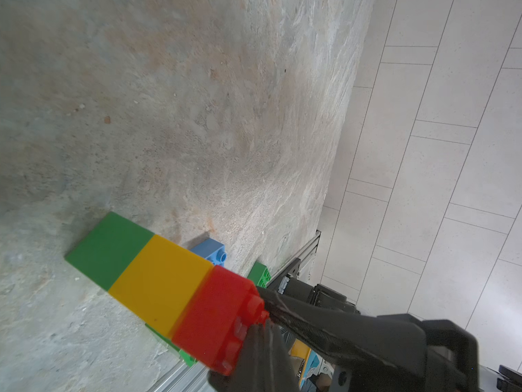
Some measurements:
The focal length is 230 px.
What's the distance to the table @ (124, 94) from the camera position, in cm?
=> About 11.5 cm
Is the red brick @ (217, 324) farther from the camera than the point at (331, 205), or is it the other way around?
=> The point at (331, 205)
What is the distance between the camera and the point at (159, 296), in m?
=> About 0.096 m
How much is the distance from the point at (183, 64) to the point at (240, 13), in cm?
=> About 6.4 cm
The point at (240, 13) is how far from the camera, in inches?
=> About 6.6 in
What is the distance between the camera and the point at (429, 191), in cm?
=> About 58.6 cm
